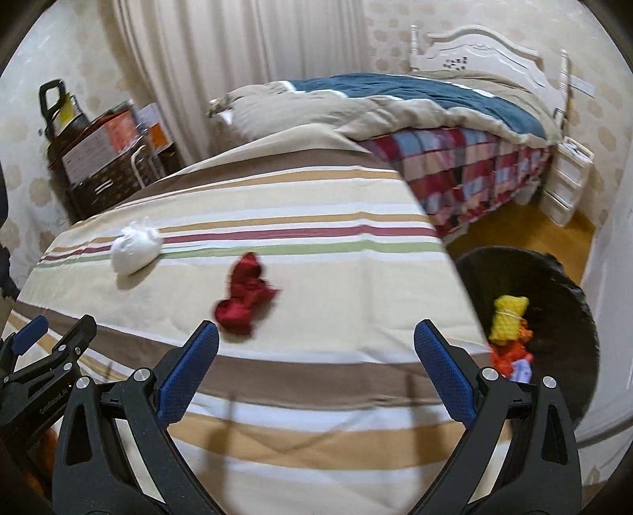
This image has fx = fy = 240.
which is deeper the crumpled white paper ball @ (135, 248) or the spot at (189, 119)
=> The spot at (189, 119)
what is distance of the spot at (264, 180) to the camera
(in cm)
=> Approx. 29.9 centimetres
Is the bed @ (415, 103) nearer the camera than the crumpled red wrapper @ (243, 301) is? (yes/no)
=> No
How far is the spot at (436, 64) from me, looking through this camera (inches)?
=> Approx. 60.7 inches
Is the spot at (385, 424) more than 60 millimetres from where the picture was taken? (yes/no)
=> Yes
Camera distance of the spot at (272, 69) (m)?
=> Approx. 1.453 metres
